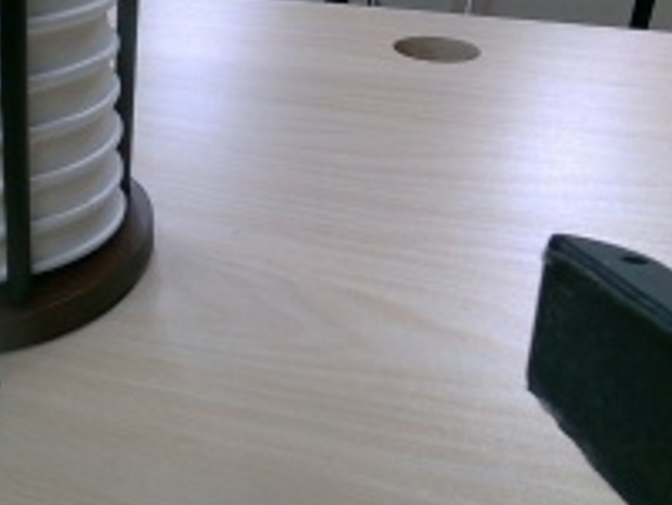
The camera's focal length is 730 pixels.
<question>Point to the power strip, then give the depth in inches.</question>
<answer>I can't see the power strip here.</answer>
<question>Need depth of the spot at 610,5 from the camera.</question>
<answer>Maybe 58.6 inches.</answer>
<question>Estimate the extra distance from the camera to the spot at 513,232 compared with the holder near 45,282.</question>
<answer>Something like 2.9 inches.</answer>
